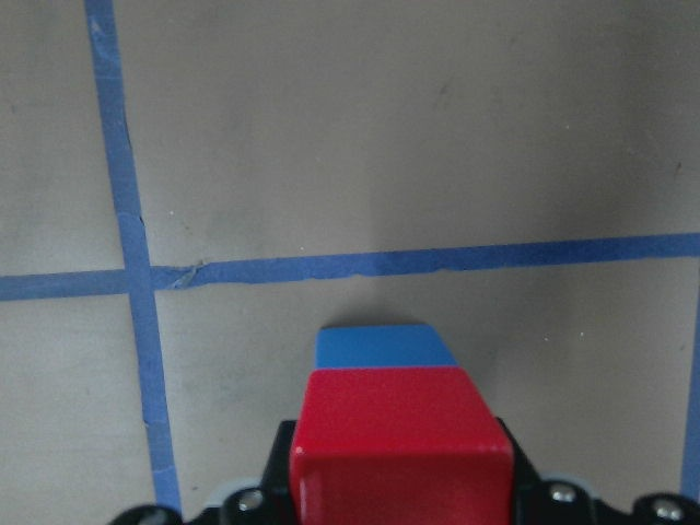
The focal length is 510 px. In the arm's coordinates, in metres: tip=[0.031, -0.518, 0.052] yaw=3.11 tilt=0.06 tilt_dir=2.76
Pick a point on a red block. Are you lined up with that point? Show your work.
Red block: pixel (397, 445)
Spot straight below the gripper: (373, 379)
Offset right in the picture ≈ -0.004 m
Offset up in the picture ≈ 0.021 m, ignoring height (the point only appears below the landing spot because of the viewpoint)
Picture right, in the arm's axes = (cos(yaw), sin(yaw)) = (cos(3.11), sin(3.11)) = (-1.000, 0.032)
Picture up, in the arm's axes = (-sin(yaw), cos(yaw)) = (-0.032, -1.000)
Move = offset right × picture right + offset up × picture up = -0.004 × (-1.000, 0.032) + 0.021 × (-0.032, -1.000) = (0.003, -0.021) m
Goal = tip + move = (0.031, -0.518) + (0.003, -0.021) = (0.034, -0.539) m
Distance to move = √(0.003² + (-0.021)²) = 0.021 m
Lined up (within 0.02 m)? 0.021 ≥ 0.02, so no
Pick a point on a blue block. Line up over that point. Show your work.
Blue block: pixel (401, 345)
Spot straight below the gripper: (373, 379)
Offset right in the picture ≈ 0.008 m
Offset up in the picture ≈ 0.021 m
Picture right, in the arm's axes = (cos(yaw), sin(yaw)) = (cos(3.11), sin(3.11)) = (-1.000, 0.032)
Picture up, in the arm's axes = (-sin(yaw), cos(yaw)) = (-0.032, -1.000)
Move = offset right × picture right + offset up × picture up = 0.008 × (-1.000, 0.032) + 0.021 × (-0.032, -1.000) = (-0.009, -0.021) m
Goal = tip + move = (0.031, -0.518) + (-0.009, -0.021) = (0.022, -0.539) m
Distance to move = √((-0.009)² + (-0.021)²) = 0.023 m
Lined up before moving (within 0.02 m)? 0.023 ≥ 0.02, so no
